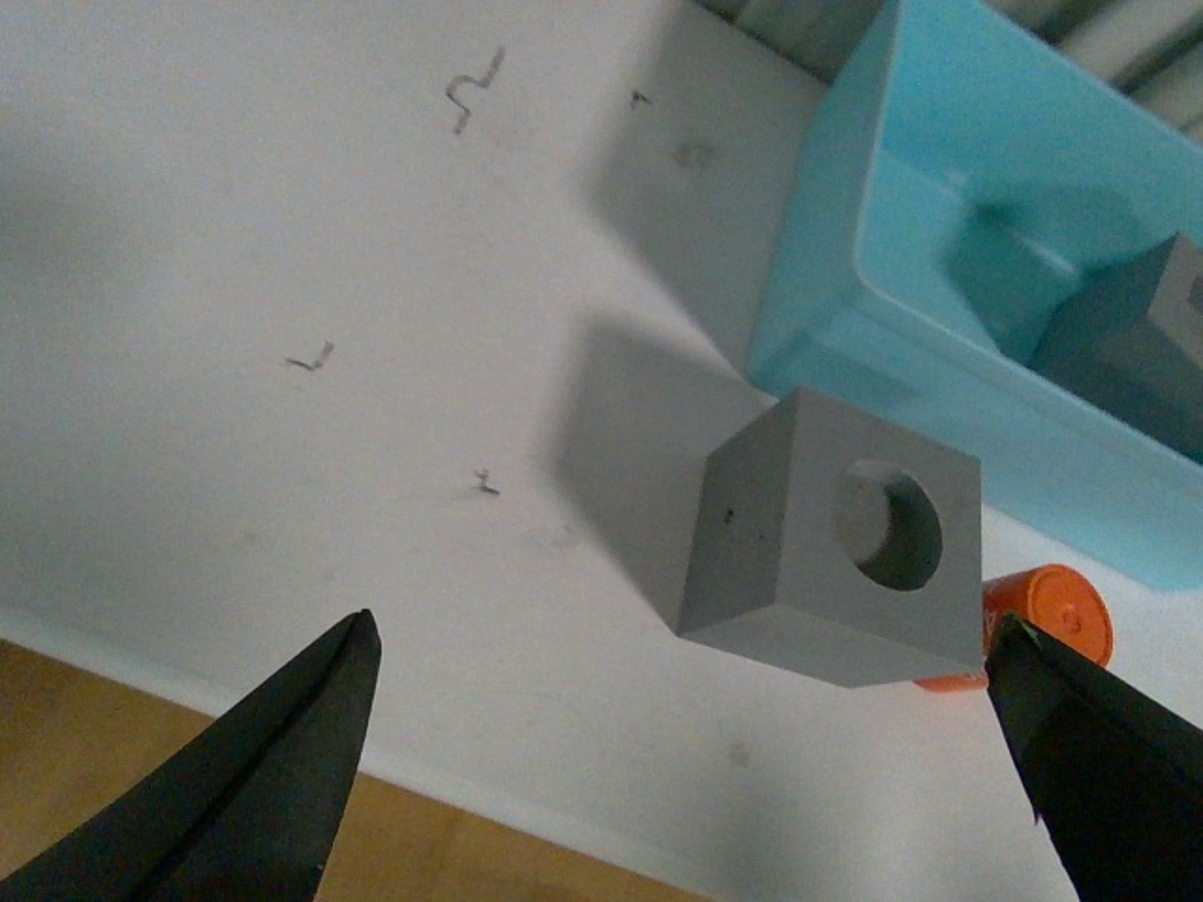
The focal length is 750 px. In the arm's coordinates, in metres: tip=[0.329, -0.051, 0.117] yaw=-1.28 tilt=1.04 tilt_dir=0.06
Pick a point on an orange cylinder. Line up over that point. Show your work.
Orange cylinder: at (1049, 596)
Where the gripper would land: (406, 757)
Error right in the image ≈ 0.227 m
Error up in the image ≈ 0.062 m
Image right, in the arm's axes = (cos(yaw), sin(yaw)) = (cos(-1.28), sin(-1.28)) = (0.287, -0.958)
Image up, in the arm's axes = (-sin(yaw), cos(yaw)) = (0.958, 0.287)
Move = error right * image right + error up * image up = 0.227 * (0.287, -0.958) + 0.062 * (0.958, 0.287) = (0.125, -0.200) m
Target = tip + move = (0.329, -0.051) + (0.125, -0.200) = (0.454, -0.251) m
Distance to move = sqrt(0.125^2 + (-0.200)^2) = 0.236 m
Lined up before moving (within 0.02 m)? 0.236 >= 0.02, so no
